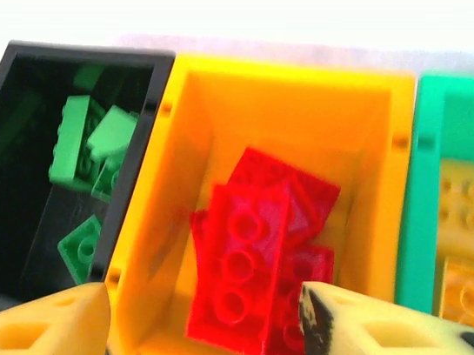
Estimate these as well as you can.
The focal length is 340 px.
Which way — left or right — should the gripper slide to line up with the orange plastic bin @ (271, 70)?
Answer:
right
Which direction in the image, down or up, should the green plastic bin @ (421, 179) be moved toward the orange plastic bin @ (271, 70)?
Answer:
up
The green plastic bin @ (421, 179) stays put; if you carried the orange plastic bin @ (271, 70) there, would you move it right or left across the image?
Answer:
right
Does forward motion of 0.2 m put the gripper's fingertips on the near side of the point level with the orange plastic bin @ (271, 70)? Yes or no?
Answer:
no
